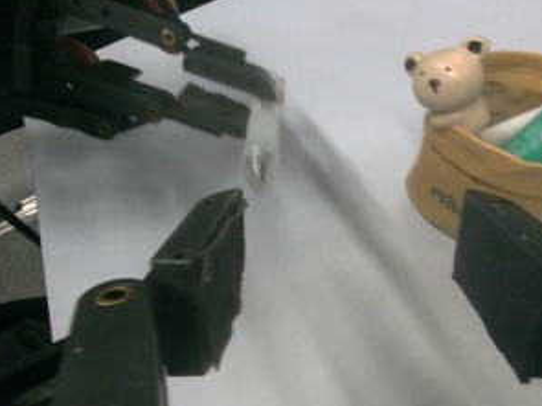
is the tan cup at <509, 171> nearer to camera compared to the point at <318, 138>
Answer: yes
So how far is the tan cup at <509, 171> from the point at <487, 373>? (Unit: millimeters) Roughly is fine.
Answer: 92 millimetres
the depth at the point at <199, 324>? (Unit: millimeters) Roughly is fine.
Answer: 73 millimetres
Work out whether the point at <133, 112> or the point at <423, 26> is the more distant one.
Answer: the point at <423, 26>
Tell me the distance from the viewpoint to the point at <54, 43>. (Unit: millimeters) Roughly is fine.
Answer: 173 millimetres
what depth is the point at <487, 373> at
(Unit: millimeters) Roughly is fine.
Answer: 170 millimetres
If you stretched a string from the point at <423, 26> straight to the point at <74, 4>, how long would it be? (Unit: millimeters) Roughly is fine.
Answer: 278 millimetres
